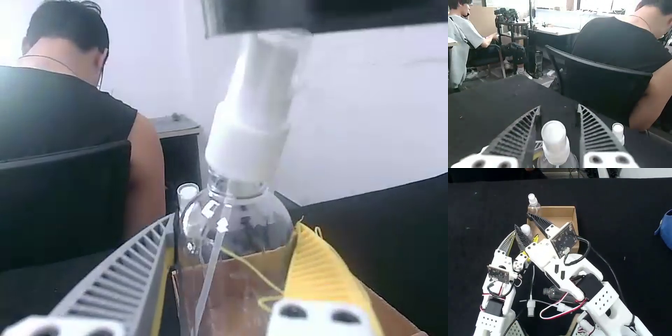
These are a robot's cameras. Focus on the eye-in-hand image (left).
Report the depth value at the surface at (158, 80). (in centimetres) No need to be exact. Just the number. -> 186
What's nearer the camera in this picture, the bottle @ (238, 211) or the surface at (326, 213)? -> bottle @ (238, 211)
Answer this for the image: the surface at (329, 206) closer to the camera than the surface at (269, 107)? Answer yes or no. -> no
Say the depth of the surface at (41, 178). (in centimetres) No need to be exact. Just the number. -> 50
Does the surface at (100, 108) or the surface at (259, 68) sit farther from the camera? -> surface at (100, 108)
